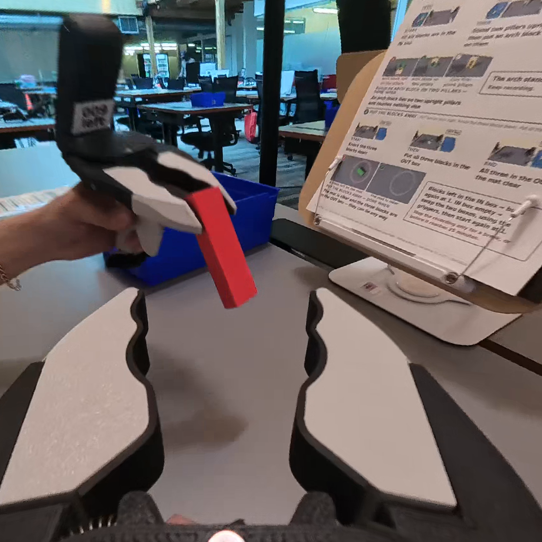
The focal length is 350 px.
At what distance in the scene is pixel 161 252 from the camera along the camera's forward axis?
51.5cm

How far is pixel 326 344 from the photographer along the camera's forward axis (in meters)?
0.098

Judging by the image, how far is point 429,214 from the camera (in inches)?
16.26

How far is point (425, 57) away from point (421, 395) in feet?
1.601

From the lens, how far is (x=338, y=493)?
6.5cm

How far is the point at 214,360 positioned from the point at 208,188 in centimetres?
20.6

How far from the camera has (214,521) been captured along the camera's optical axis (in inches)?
9.21

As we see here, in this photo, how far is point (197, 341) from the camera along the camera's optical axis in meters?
0.419

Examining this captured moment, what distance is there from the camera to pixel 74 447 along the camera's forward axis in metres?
0.061

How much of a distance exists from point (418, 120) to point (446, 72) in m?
0.051

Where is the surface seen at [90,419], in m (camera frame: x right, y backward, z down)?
(-0.039, -0.067, 0.032)

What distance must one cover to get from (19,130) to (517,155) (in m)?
3.031

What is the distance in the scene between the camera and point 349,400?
0.079m

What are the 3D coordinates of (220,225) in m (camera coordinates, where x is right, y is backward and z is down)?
(-0.041, -0.267, -0.033)

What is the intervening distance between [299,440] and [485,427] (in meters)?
0.341

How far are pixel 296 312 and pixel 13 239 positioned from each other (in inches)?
13.42

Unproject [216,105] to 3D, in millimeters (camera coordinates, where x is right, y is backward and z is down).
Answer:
(-593, -3674, -1626)

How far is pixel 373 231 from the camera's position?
0.448 meters
